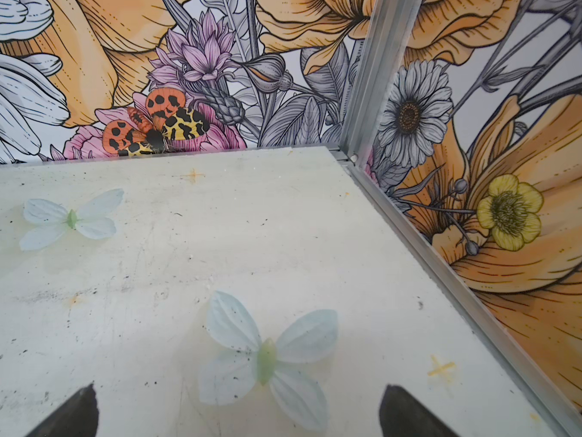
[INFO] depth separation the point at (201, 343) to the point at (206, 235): 3.3in
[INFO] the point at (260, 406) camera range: 7.0in
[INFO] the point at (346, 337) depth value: 8.9in
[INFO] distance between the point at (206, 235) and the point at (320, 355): 5.9in
